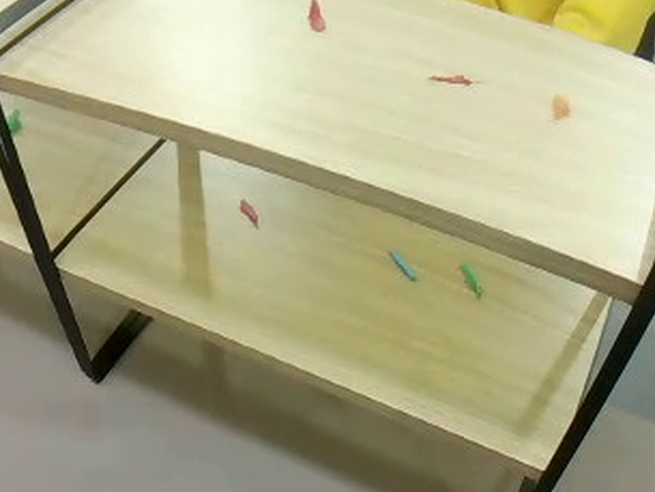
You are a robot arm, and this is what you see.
Estimate how far from the lens the spot at 482,415 is.

488 mm.

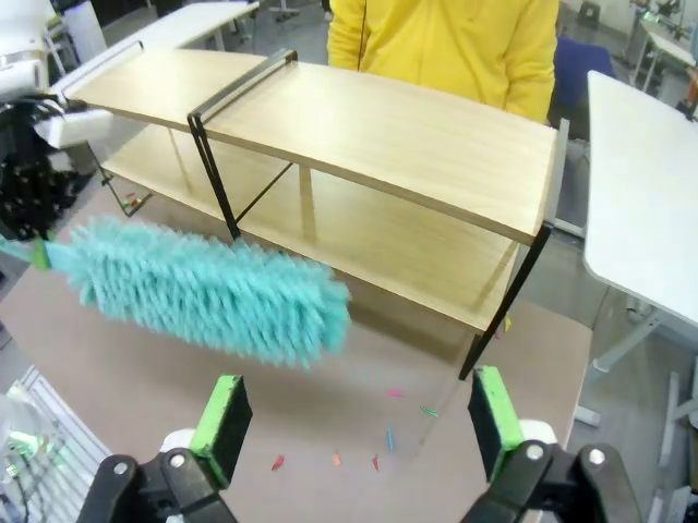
Estimate how far from the lens the spot at 31,102 is.

249 mm.

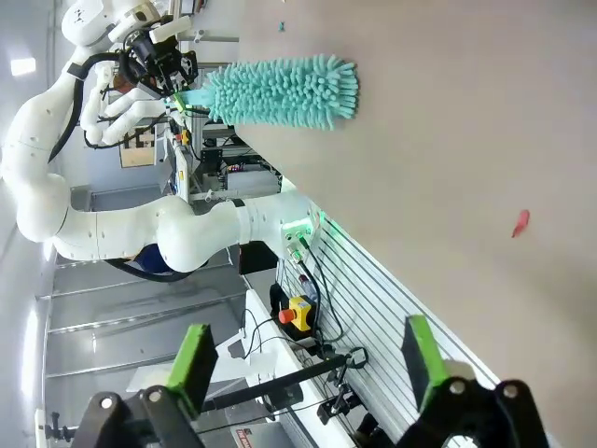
Estimate how far from the lens the spot at 256,217 is.

833 mm.

